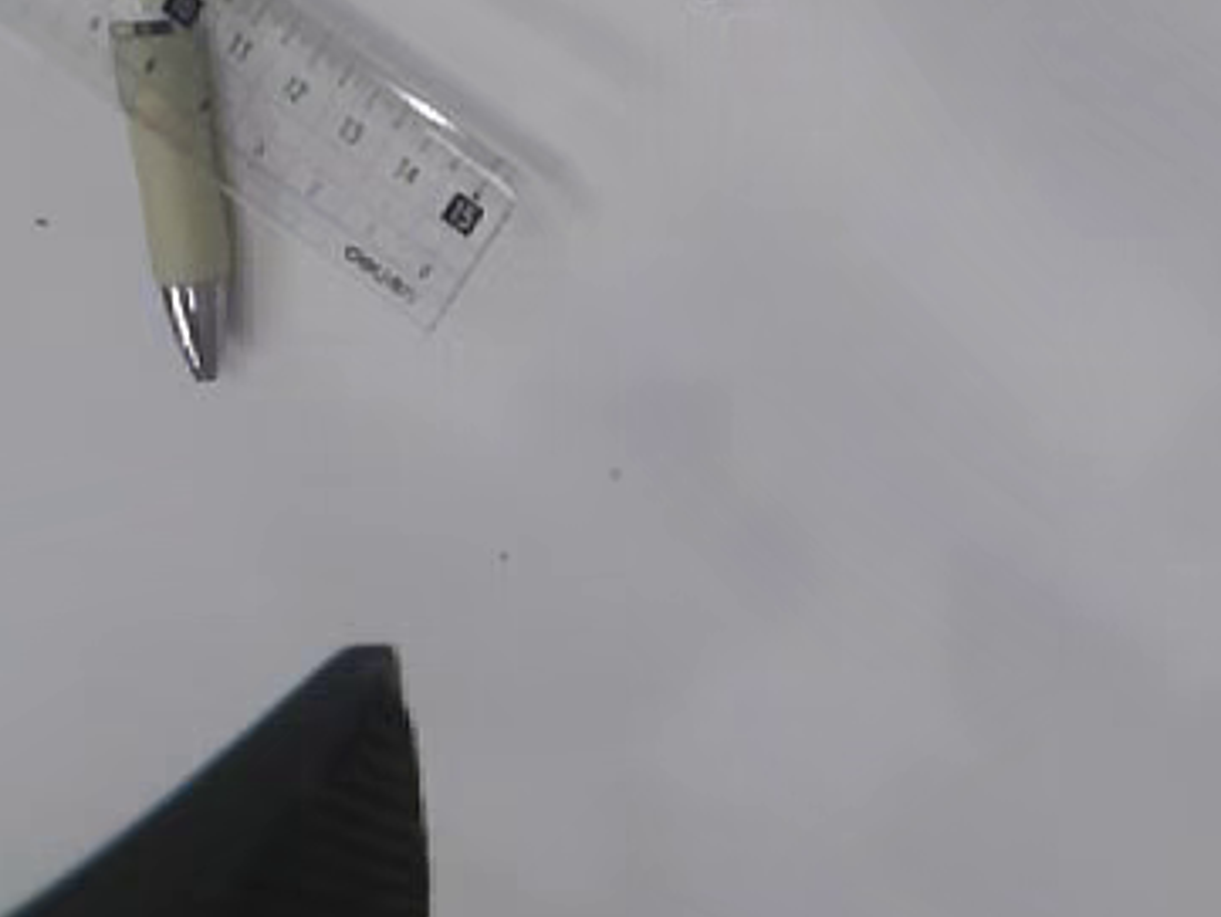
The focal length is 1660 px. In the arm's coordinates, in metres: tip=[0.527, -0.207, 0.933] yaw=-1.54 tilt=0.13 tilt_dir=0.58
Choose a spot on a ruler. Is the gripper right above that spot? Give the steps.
Ruler: at (133, 18)
Where the gripper would land: (880, 221)
Error right in the picture: about -0.108 m
Error up in the picture: about 0.030 m
Picture right, in the arm's axes = (cos(yaw), sin(yaw)) = (cos(-1.54), sin(-1.54)) = (0.031, -1.000)
Picture up, in the arm's axes = (-sin(yaw), cos(yaw)) = (1.000, 0.031)
Move = error right * picture right + error up * picture up = -0.108 * (0.031, -1.000) + 0.030 * (1.000, 0.031) = (0.027, 0.109) m
Goal = tip + move = (0.527, -0.207) + (0.027, 0.109) = (0.554, -0.098) m
Length of the move = sqrt(0.027^2 + 0.109^2) = 0.112 m
Lined up (within 0.02 m)? 0.112 >= 0.02, so no
